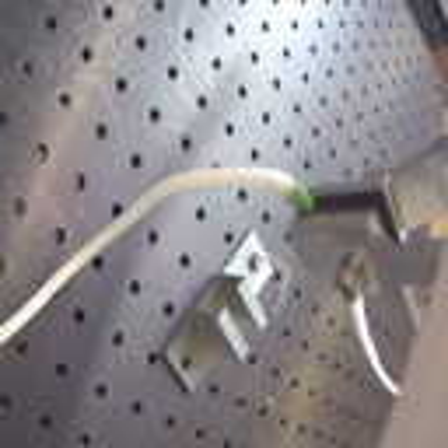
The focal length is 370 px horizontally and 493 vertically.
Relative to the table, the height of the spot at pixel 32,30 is 0.000 m.
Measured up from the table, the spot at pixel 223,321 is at 0.029 m.
